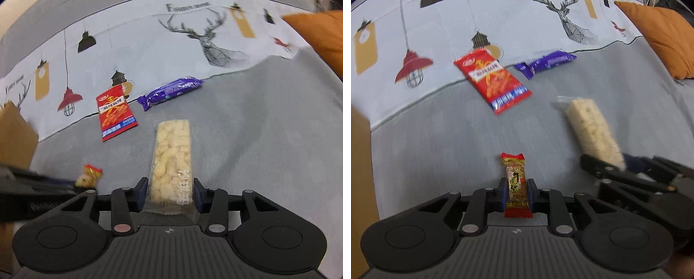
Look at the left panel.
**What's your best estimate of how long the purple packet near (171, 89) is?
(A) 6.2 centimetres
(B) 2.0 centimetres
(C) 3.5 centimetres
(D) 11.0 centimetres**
(D)

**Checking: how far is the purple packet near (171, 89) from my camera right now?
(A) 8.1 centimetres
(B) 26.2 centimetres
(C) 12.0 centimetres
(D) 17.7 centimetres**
(B)

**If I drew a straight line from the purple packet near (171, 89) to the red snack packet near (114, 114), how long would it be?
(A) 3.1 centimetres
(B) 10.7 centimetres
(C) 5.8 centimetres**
(B)

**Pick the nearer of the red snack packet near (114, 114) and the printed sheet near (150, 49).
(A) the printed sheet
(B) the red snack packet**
(B)

